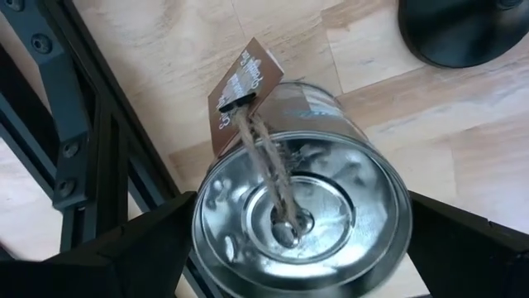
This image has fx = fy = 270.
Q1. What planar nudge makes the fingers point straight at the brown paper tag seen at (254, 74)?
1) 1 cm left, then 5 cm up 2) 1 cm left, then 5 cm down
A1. 1

